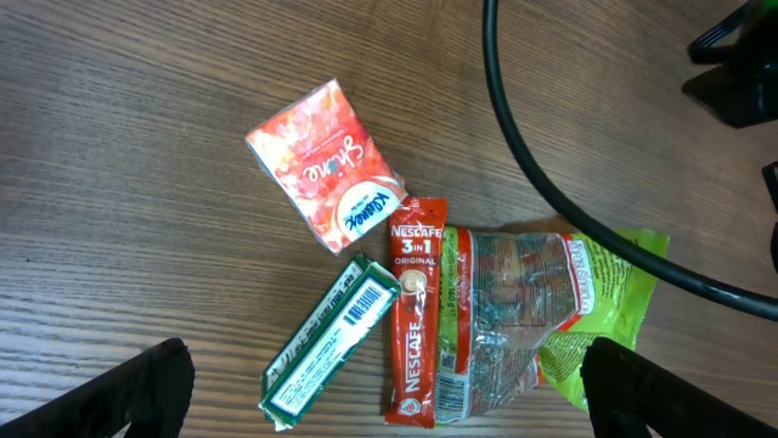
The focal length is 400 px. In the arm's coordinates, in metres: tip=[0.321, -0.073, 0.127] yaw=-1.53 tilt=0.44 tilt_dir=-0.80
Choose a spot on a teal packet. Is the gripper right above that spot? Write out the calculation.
Teal packet: pixel (298, 375)
Where the gripper would land: (308, 238)
Offset right in the picture ≈ -0.011 m
Offset up in the picture ≈ -0.067 m
Picture right, in the arm's axes = (cos(yaw), sin(yaw)) = (cos(-1.53), sin(-1.53)) = (0.041, -0.999)
Picture up, in the arm's axes = (-sin(yaw), cos(yaw)) = (0.999, 0.041)
Move = offset right * picture right + offset up * picture up = -0.011 * (0.041, -0.999) + (-0.067) * (0.999, 0.041) = (-0.067, 0.008) m
Target = tip + move = (0.321, -0.073) + (-0.067, 0.008) = (0.254, -0.065) m
Length of the move = sqrt((-0.067)^2 + 0.008^2) = 0.067 m
Lined up (within 0.02 m)? 0.067 >= 0.02, so no
